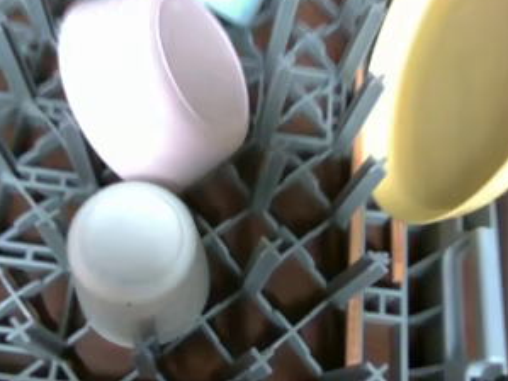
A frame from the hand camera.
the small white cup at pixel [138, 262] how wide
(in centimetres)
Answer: 5.7 cm
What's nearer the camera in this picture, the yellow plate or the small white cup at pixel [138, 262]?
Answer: the small white cup
